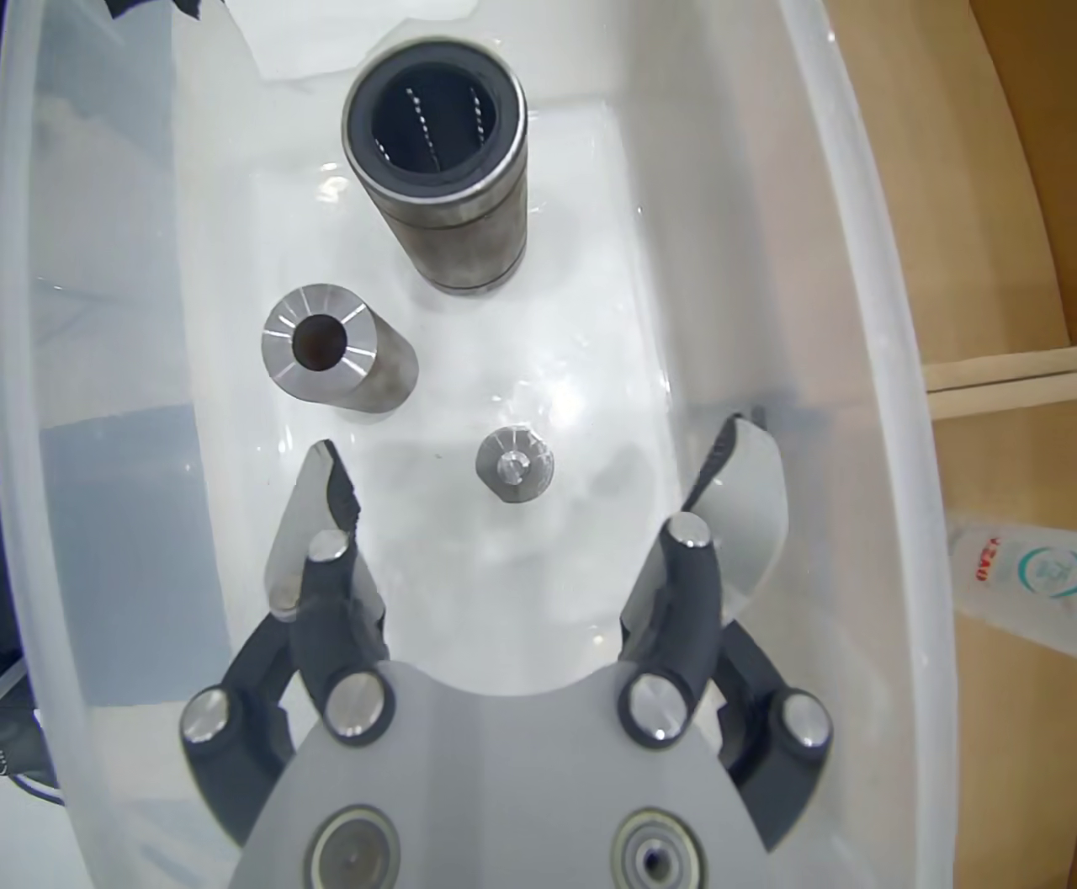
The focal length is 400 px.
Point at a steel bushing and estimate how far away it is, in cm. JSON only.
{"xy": [337, 350], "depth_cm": 13.0}
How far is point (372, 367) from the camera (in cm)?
12.6
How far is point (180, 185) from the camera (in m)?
0.177
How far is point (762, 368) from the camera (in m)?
0.113
